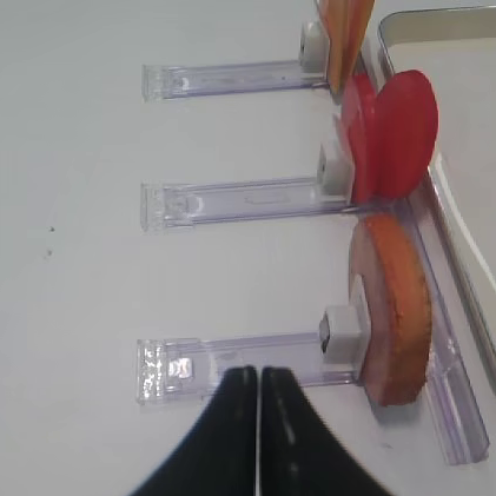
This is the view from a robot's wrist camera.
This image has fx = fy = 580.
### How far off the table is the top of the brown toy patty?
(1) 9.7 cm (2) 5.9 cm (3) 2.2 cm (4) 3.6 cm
(1)

